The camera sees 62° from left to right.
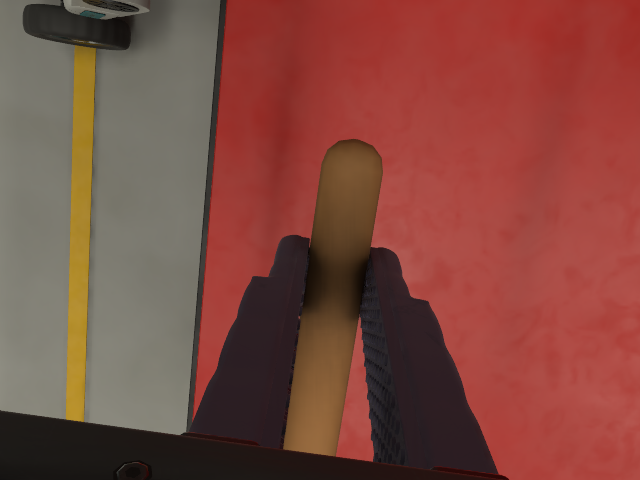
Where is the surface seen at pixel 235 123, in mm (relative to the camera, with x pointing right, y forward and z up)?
(-72, 455, 99)

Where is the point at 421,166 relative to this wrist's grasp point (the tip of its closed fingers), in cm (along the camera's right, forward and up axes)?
(8.2, 25.5, 7.6)

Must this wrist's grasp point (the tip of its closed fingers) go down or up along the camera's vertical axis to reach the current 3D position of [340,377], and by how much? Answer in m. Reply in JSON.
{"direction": "down", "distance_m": 0.039}

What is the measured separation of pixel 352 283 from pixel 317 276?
13 mm

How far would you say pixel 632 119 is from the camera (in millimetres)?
455

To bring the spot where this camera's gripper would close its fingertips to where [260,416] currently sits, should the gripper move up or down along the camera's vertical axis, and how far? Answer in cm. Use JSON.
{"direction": "down", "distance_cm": 2.1}

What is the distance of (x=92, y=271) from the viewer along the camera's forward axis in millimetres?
1367

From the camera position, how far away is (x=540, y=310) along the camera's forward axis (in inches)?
19.38

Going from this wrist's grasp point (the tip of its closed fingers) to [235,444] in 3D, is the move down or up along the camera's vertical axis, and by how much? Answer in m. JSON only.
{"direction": "down", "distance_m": 0.017}

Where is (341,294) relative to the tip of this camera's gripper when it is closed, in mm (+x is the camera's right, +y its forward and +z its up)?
(2, -19, -7)

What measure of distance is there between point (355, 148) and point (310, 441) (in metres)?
0.110

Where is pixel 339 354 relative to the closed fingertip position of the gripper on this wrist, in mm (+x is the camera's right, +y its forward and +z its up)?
(1, -13, -30)

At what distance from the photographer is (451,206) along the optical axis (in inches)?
18.54

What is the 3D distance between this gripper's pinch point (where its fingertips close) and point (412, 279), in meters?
0.290

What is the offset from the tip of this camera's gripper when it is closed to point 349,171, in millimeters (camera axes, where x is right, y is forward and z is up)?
(4, -28, 35)

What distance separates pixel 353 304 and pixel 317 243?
0.026 meters

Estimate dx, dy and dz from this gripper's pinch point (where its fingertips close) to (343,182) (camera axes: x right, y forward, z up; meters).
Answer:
(0.002, -0.027, 0.031)

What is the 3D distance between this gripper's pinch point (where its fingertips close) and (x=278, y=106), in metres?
0.277

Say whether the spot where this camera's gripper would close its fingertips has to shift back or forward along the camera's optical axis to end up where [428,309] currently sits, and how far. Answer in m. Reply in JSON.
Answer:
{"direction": "back", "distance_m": 0.053}

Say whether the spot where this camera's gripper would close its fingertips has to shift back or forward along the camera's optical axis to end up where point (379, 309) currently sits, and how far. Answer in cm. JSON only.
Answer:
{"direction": "back", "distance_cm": 5.5}
